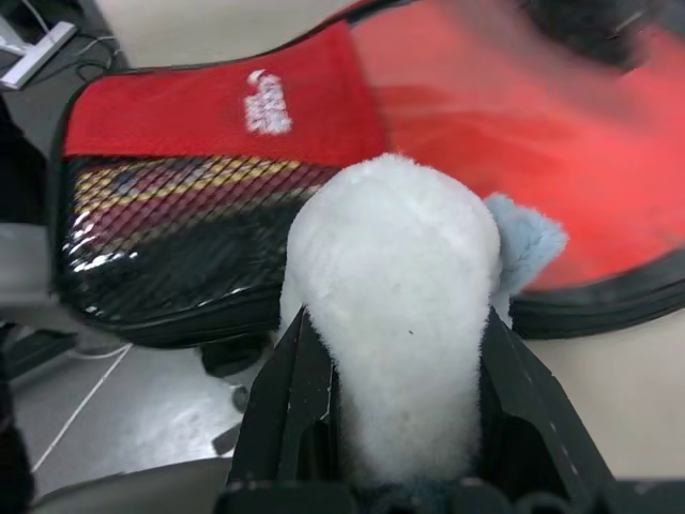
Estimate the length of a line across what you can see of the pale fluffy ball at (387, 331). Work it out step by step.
Actual size ≈ 5.1 cm
Opposite edges: (343, 436), (452, 177)
Apparent size = √((452 − 343)² + (436 − 177)²) = 281 px
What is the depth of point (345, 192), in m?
0.079
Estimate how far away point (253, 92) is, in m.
0.167
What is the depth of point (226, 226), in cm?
14.2
